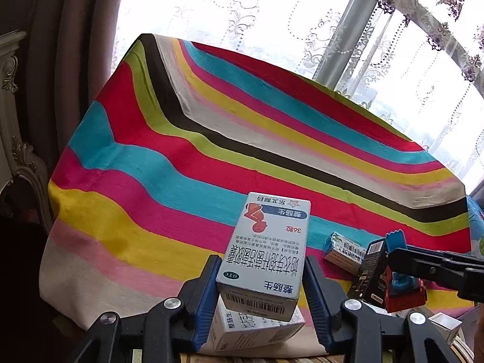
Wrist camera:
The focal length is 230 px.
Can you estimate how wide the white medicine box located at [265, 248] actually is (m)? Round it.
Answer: Close to 0.04 meters.
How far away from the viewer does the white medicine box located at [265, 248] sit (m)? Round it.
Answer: About 0.11 meters from the camera.
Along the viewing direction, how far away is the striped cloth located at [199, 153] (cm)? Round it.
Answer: Maybe 35 centimeters.
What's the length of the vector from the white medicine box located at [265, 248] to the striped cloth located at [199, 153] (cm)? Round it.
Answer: The distance is about 27 centimeters.
